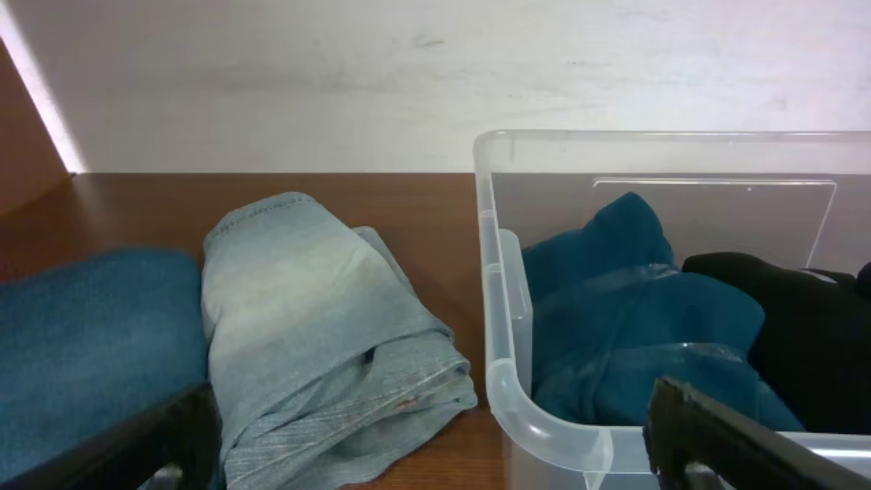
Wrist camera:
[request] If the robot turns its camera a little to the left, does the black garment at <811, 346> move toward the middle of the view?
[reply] no
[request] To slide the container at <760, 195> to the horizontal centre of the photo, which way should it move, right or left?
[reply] left
